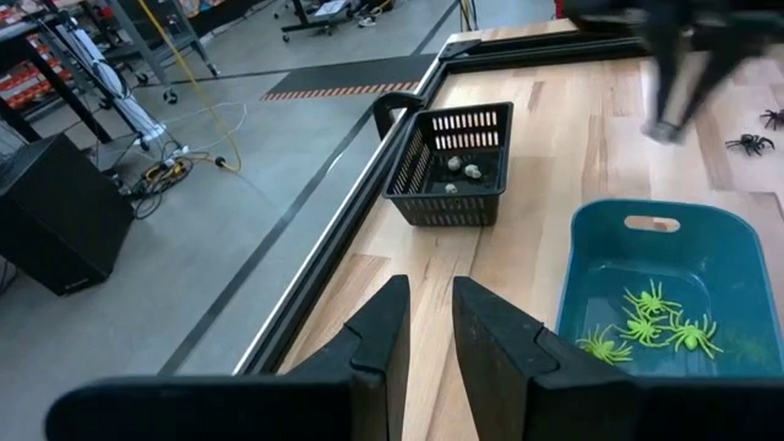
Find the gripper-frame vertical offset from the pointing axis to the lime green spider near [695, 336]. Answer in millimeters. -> down 98
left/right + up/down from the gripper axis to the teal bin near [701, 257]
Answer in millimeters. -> right 201; down 59
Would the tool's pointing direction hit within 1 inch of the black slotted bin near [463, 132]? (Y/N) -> N.
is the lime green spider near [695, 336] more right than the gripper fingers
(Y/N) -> Y.
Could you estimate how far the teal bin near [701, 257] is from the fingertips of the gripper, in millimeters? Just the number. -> 259
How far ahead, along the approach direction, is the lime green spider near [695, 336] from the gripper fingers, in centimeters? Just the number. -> 11.5
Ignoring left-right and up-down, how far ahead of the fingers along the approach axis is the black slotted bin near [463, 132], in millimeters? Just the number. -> 373
